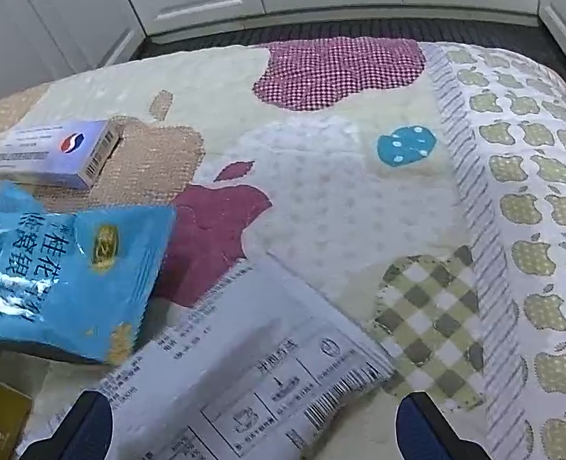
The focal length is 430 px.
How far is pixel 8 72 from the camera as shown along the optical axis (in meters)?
0.829

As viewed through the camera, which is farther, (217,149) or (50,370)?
(217,149)

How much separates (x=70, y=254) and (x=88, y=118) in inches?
6.60

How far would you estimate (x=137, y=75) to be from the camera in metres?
0.328

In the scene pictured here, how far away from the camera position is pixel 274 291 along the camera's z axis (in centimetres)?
16.8

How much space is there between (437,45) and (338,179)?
14.5 centimetres

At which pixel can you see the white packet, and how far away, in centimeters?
(237, 412), 13.5 centimeters

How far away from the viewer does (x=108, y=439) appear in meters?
0.099

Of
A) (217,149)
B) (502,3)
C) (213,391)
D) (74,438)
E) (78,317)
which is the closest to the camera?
(74,438)

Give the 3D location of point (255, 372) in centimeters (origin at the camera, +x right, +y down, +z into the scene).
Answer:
(-0.9, 4.9, 14.2)

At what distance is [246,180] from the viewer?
0.742ft

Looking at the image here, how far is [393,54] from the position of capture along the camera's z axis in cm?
26.7

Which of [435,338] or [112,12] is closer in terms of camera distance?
[435,338]

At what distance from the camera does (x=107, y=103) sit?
12.20 inches

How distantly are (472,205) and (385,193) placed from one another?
1.66 inches

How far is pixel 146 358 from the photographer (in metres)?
0.144

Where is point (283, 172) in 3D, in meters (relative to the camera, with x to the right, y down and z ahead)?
(0.000, -0.030, 0.224)

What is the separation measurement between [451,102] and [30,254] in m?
0.236
